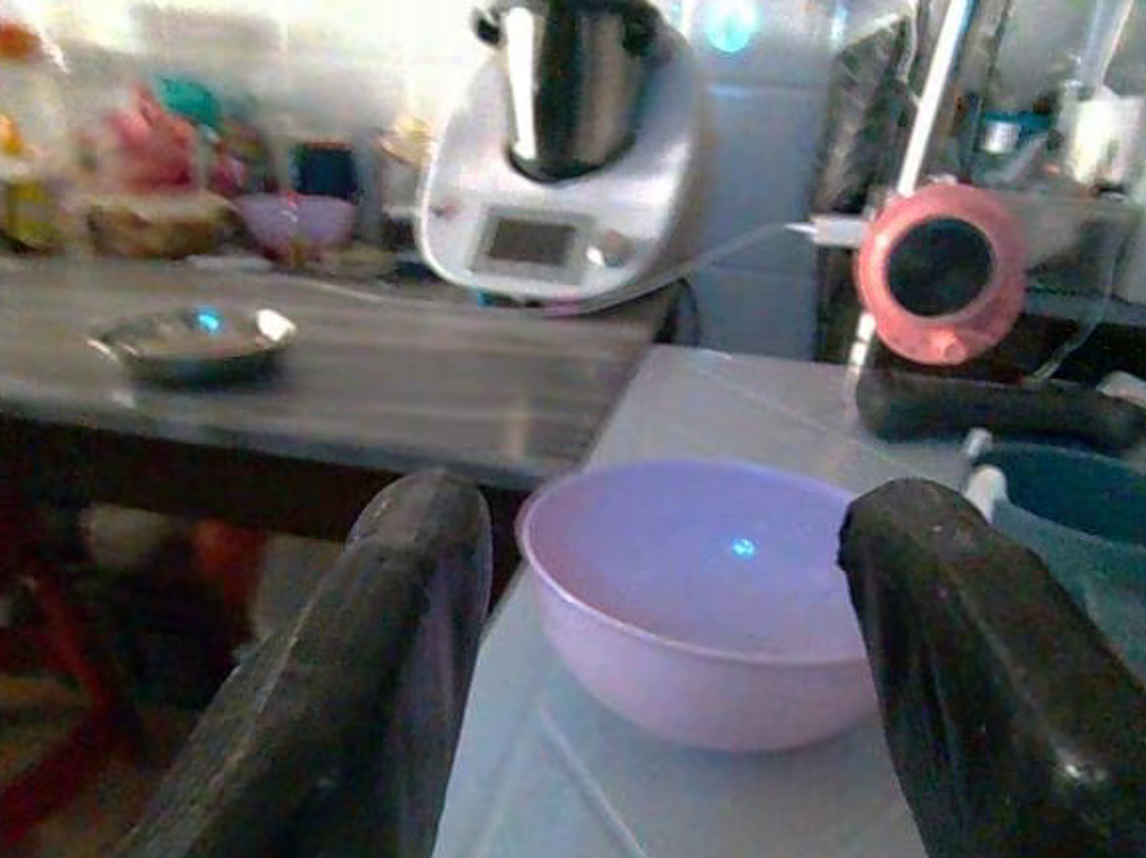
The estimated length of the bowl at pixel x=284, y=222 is 0.119 m.
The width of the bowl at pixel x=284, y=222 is 0.069 m.
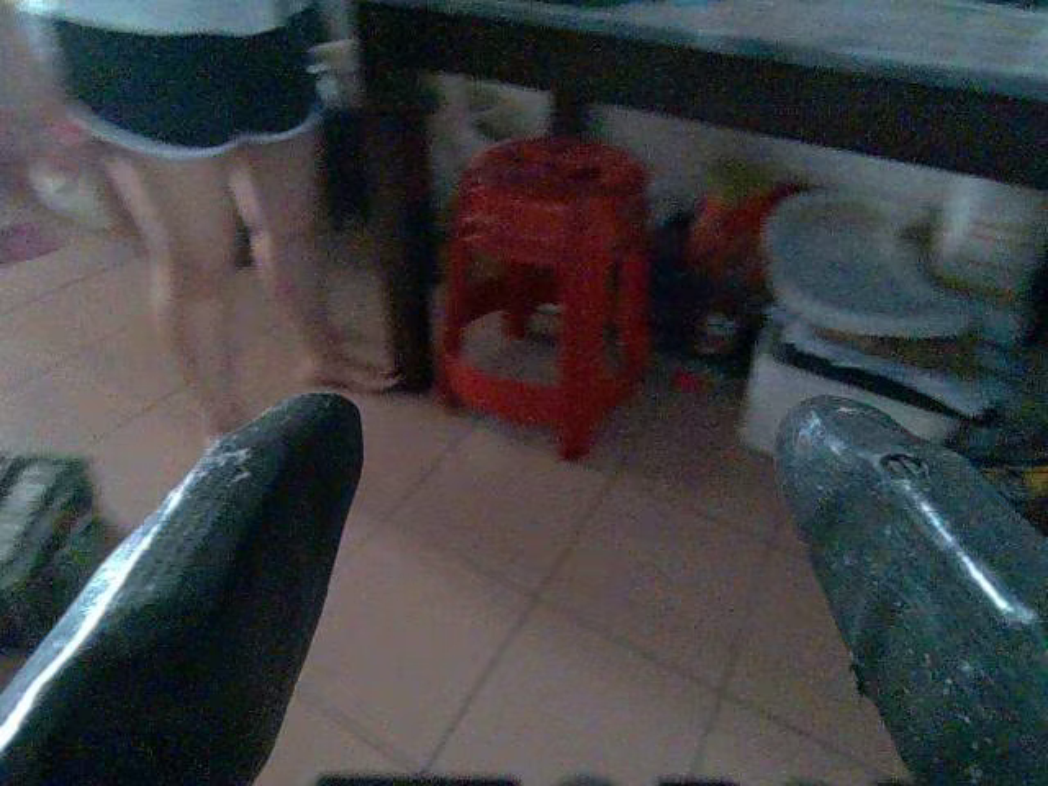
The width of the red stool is 0.326 m.
